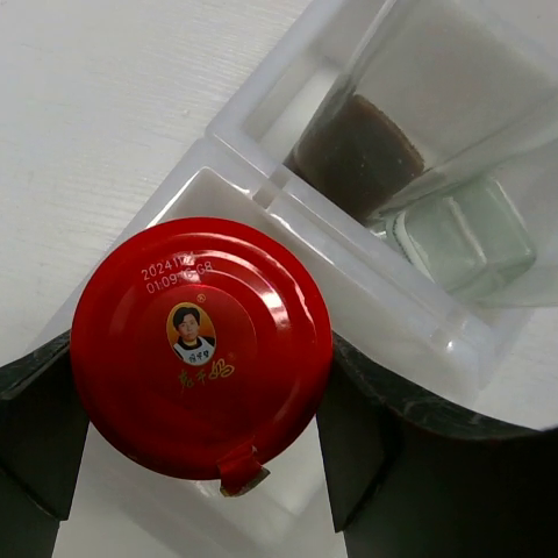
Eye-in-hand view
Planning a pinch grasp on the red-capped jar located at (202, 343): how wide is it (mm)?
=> around 64 millimetres
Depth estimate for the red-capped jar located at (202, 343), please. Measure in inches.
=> around 4.3 inches
